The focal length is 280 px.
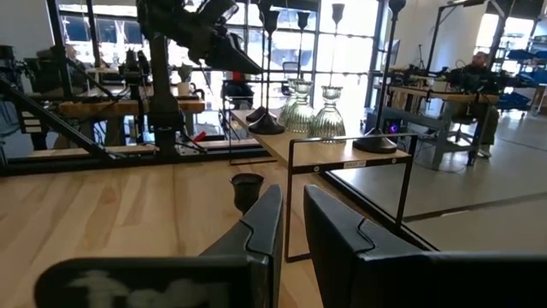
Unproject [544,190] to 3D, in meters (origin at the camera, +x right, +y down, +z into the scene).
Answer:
(2.695, 0.375, 2.718)

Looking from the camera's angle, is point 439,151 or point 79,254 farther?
point 439,151

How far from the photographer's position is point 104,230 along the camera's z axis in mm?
449

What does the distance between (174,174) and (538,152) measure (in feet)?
16.392

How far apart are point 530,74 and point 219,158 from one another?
535.4cm

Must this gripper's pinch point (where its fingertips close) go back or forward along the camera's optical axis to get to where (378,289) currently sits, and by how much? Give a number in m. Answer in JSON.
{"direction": "back", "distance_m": 0.057}

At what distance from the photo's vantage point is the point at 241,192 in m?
0.245

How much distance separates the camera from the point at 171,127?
2.369 ft

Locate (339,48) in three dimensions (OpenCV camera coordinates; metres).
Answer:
(1.080, -1.656, 4.418)

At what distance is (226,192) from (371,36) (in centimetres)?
444.2

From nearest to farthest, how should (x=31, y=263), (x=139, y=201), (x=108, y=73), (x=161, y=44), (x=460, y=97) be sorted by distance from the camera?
(x=31, y=263), (x=139, y=201), (x=161, y=44), (x=108, y=73), (x=460, y=97)

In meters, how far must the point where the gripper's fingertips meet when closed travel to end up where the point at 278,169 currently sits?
0.623

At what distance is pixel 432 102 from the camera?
346.8 centimetres

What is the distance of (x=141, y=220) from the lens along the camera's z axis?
1.584 ft

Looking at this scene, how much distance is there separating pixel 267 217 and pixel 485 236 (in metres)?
2.482

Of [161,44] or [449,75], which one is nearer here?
[161,44]

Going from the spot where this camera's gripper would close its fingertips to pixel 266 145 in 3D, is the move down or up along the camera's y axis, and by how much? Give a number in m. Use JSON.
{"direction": "up", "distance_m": 0.029}

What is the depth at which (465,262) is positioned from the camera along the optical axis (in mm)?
36

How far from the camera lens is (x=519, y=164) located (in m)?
3.376

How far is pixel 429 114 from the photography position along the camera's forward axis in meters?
3.397

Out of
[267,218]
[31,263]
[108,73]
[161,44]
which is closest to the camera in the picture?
[267,218]

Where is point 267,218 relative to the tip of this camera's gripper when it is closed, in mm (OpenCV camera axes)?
(-12, -1, -34)

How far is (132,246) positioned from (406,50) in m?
4.507

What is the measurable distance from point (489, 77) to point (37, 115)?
4.071 meters

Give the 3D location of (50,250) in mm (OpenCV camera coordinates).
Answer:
(-319, 141, 397)

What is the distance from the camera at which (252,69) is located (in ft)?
1.531

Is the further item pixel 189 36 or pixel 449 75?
pixel 449 75
